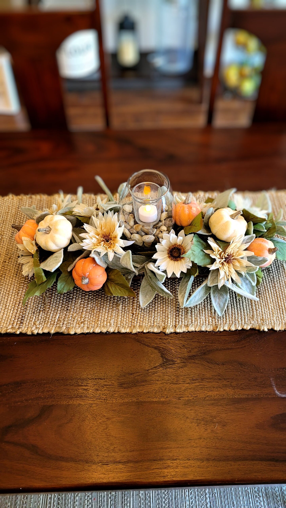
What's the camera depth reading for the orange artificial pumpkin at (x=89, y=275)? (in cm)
90.1

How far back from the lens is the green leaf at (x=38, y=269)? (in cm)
90.6

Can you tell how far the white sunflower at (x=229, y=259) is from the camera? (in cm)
91.0

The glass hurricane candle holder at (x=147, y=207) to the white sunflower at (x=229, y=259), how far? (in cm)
19.1

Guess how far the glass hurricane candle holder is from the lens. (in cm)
90.4

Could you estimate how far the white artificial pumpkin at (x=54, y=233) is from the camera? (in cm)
89.6

